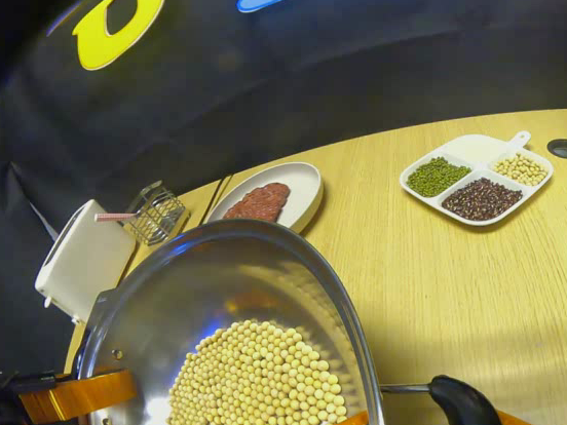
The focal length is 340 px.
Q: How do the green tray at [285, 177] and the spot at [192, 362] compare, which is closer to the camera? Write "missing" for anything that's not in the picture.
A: missing
Q: Locate any tray and estimate the distance from the camera (inches). Write "missing" for anything that's not in the picture.
A: [477, 178], 13.5 inches
